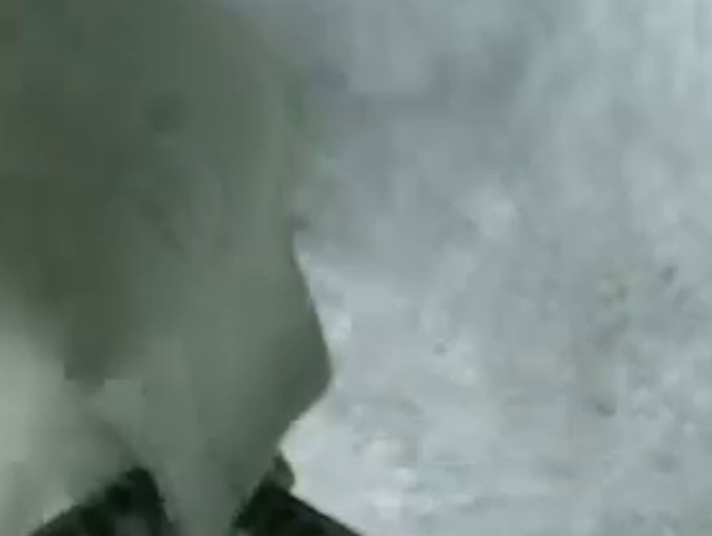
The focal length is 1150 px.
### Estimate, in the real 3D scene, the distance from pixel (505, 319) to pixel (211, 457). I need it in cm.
4.3

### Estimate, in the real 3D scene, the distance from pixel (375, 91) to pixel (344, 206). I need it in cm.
1.5

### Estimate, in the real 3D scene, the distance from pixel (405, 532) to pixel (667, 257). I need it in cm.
5.2

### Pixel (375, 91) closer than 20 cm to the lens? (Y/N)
Y

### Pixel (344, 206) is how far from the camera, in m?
0.145

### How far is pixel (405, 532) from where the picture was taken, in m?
0.163

